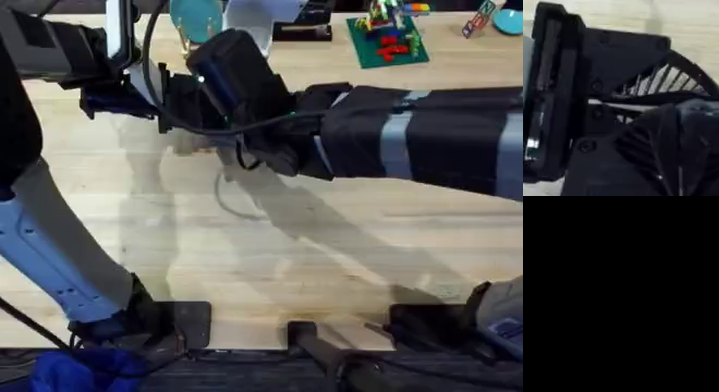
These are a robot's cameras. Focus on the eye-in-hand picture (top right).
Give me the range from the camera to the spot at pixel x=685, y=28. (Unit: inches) 13.9 inches
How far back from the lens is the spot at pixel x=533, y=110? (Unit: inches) 8.5 inches
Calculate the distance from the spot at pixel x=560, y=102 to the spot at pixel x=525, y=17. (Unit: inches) 10.2 inches
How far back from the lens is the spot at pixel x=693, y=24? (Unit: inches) 13.8 inches
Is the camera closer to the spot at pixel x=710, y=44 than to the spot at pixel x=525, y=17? yes
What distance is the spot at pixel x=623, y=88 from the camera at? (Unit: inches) 9.0 inches
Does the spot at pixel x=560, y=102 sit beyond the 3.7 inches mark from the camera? yes
